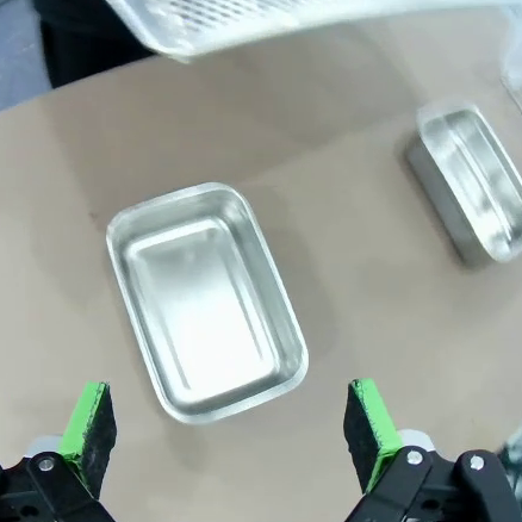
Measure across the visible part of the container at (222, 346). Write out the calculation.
Actual size ≈ 20.2 cm
Edge pixels: (167, 195), (245, 409)
Size in the image = √((245 − 167)² + (409 − 195)²) = 228 px
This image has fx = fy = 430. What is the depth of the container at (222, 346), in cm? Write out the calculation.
Distance from the camera = focal length × actual size ÷ size in the image = 430 × 20.2 ÷ 228 = 38.1 cm
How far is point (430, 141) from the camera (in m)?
0.483
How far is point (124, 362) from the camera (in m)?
0.376
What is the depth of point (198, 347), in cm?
38.8
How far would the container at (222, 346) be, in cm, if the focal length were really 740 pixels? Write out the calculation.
Distance from the camera = focal length × actual size ÷ size in the image = 740 × 20.2 ÷ 228 = 65.6 cm
